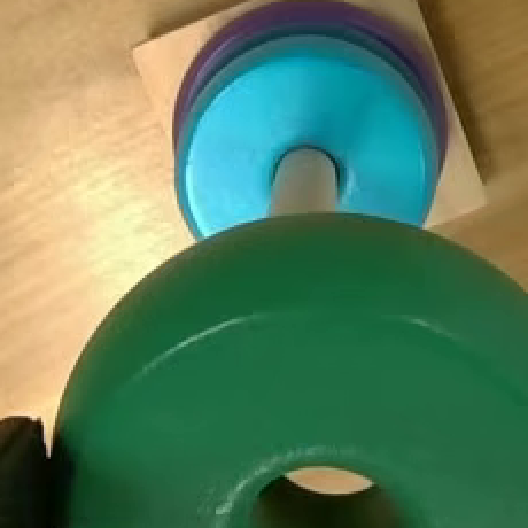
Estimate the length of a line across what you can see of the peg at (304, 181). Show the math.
Physical size ≈ 1.3 cm
Edge pixels: (274, 181), (336, 181)
Size in the image = 336 - 274 = 62 px
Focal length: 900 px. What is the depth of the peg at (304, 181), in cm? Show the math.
Distance from the camera = focal length × physical size / size in the image = 900 × 1.3 / 62 = 18.9 cm
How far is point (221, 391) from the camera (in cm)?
8.5
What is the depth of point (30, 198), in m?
0.296
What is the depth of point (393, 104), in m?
0.210
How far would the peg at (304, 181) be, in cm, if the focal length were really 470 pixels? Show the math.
Distance from the camera = focal length × physical size / size in the image = 470 × 1.3 / 62 = 9.9 cm
